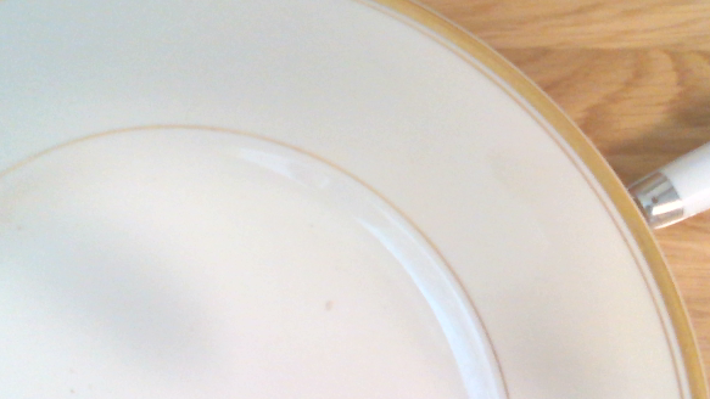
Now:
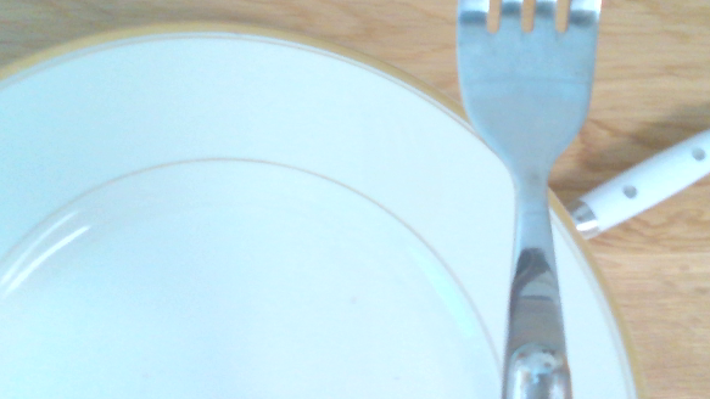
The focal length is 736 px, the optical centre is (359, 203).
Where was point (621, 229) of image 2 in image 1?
out of view
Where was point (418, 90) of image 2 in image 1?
[427, 28]
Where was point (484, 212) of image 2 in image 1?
[511, 194]
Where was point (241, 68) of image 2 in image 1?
[195, 6]
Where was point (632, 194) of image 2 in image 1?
out of view
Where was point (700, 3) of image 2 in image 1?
out of view
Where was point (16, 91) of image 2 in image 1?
out of view
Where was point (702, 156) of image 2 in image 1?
out of view
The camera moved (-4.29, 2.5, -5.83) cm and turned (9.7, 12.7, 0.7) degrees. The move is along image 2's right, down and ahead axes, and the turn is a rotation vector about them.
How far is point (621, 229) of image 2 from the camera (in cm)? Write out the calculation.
Same point in image 1: out of view, so can't triangulate
Estimated depth ≈ 26.6 cm
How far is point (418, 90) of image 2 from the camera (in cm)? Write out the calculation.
Same point in image 1: (427, 28)
Lens distortion: small
Corrected for the turn = (427, 28) rotated by (-9.7, -12.7, -0.7) degrees = (262, 156)
Disparity in x = 262 - 418 = -156 px
Pixels from centre = 262 - 359 = -97 px
Depth = (focal length * move right - pixels from centre * move ahead) / disparity = (736 * (-4.29) - (-97) * (-5.83)) / (-156) = (-3157.44 - 565.51) / (-156) = -3722.95 / (-156) = 23.9 cm
